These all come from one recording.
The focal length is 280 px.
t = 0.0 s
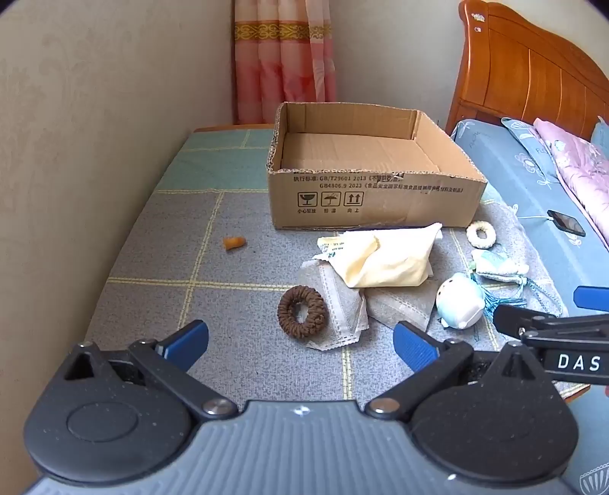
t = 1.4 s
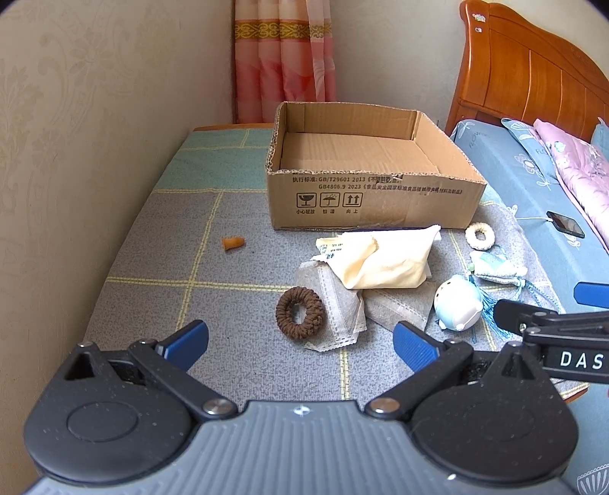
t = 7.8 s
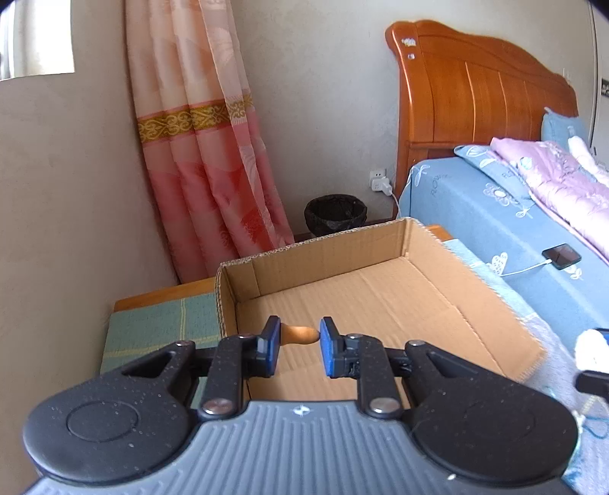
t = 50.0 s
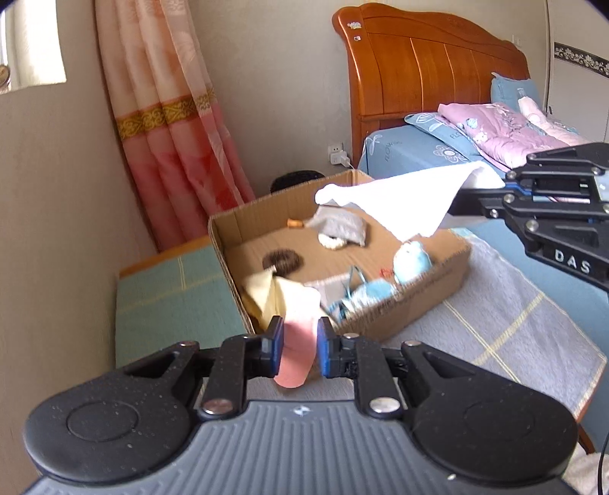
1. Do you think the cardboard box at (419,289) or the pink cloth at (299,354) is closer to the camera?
The pink cloth is closest.
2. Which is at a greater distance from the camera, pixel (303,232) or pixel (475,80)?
Pixel (475,80) is more distant.
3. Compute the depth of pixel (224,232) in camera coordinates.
40.2 centimetres or so.
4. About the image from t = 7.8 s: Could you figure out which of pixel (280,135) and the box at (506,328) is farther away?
pixel (280,135)
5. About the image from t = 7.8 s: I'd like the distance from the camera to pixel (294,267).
I'd say 33.7 centimetres.
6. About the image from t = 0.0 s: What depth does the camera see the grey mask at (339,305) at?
Looks like 23.2 centimetres.
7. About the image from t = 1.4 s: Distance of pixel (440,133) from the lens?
Maybe 36.8 centimetres.
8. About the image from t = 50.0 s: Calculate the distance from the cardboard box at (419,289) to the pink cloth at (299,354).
The distance is about 15.9 centimetres.
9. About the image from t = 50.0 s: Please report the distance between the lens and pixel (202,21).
Estimated at 76.8 centimetres.
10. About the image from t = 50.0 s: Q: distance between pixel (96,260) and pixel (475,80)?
Looks like 186.2 centimetres.
